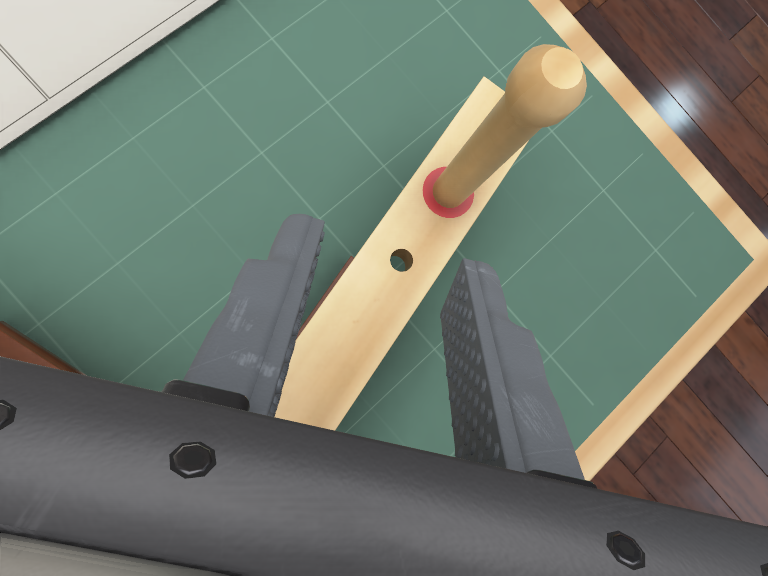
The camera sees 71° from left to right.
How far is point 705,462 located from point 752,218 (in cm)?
62.1

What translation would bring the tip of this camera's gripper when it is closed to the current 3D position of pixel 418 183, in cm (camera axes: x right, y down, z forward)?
(1.6, -4.3, 9.8)

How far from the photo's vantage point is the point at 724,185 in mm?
1365

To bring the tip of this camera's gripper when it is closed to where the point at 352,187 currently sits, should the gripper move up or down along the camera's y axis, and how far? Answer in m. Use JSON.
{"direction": "up", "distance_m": 0.054}

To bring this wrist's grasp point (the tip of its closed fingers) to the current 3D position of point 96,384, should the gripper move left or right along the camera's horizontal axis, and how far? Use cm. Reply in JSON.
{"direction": "left", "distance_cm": 3.3}

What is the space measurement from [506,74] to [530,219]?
3.76 inches

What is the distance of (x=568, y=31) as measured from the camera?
35.7cm

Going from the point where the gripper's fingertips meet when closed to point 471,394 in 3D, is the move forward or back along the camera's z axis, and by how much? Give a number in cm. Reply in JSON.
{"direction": "back", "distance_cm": 4.0}

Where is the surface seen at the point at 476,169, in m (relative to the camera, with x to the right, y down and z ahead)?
(0.035, -0.045, 0.203)

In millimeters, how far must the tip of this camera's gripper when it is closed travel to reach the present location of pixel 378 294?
89

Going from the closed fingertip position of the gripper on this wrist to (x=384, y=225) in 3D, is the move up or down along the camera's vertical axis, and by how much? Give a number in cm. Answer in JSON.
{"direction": "up", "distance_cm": 2.3}

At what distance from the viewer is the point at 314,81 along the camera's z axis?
325mm

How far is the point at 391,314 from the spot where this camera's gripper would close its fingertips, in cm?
9.0

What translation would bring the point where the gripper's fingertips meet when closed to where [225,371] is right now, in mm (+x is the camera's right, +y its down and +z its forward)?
(-26, 19, -66)

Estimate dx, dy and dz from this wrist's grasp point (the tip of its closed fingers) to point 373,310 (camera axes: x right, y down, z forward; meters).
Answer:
(-0.005, 0.015, 0.087)

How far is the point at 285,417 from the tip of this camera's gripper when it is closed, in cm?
10.5

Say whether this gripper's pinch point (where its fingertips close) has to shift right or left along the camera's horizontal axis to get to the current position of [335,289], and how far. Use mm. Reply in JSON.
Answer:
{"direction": "left", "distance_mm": 22}

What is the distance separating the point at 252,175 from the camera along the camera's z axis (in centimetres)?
31.2

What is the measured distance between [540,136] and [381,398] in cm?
19.3

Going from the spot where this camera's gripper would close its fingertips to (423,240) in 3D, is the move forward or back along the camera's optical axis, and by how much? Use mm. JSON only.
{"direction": "forward", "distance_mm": 95}
